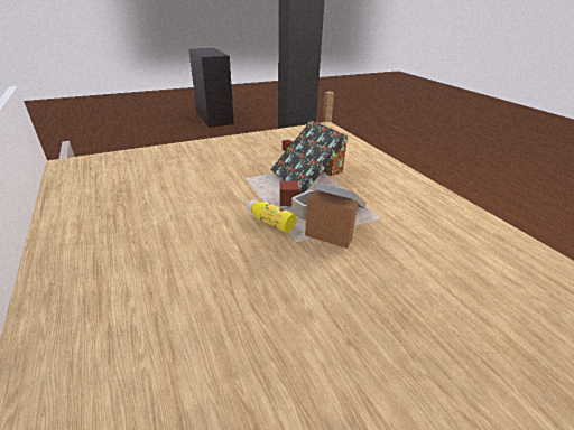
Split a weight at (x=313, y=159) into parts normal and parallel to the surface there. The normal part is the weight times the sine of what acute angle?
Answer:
about 49 degrees
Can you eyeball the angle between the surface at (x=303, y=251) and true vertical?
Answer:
about 90 degrees
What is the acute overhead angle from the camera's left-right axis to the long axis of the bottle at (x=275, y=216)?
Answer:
about 37 degrees
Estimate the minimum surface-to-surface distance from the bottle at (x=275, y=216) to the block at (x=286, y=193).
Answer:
about 2.0 in
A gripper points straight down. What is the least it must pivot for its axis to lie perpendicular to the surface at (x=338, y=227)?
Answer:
about 90 degrees
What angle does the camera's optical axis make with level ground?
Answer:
about 33 degrees
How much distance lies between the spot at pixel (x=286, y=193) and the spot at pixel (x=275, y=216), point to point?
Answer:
about 4.4 in
